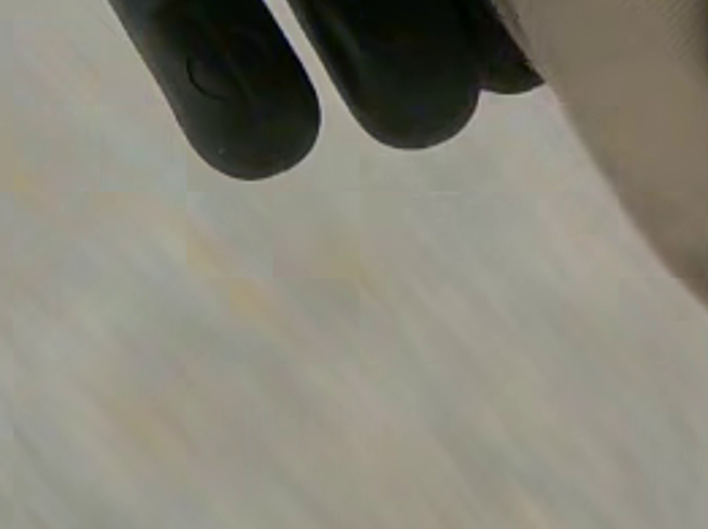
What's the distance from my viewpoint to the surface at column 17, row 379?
65.5 cm
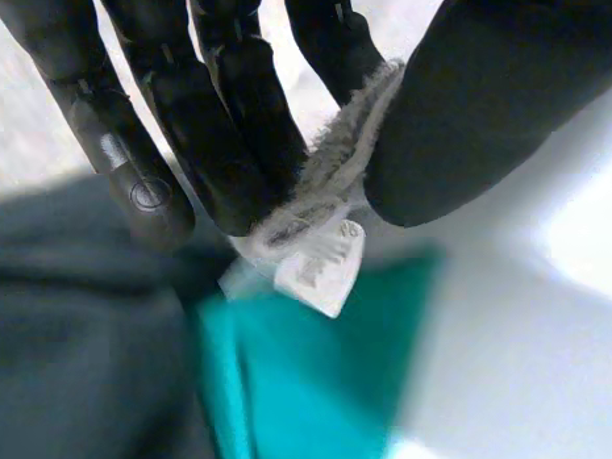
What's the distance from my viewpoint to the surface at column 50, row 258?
18.2 cm
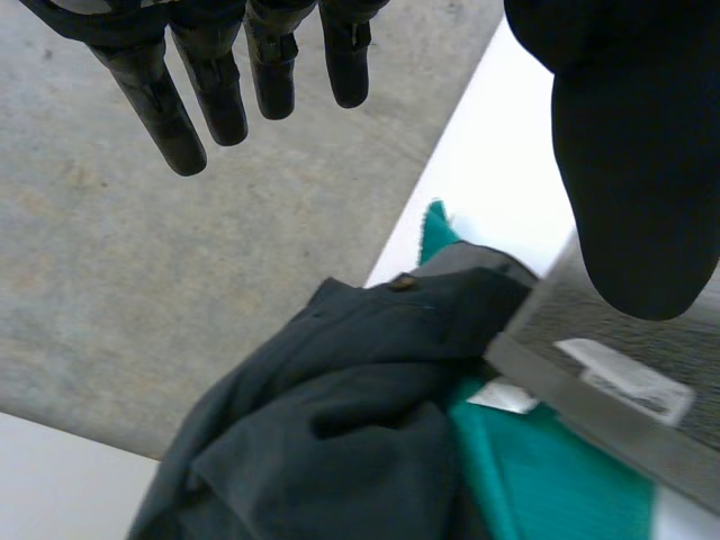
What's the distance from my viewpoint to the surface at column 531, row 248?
34.1 cm
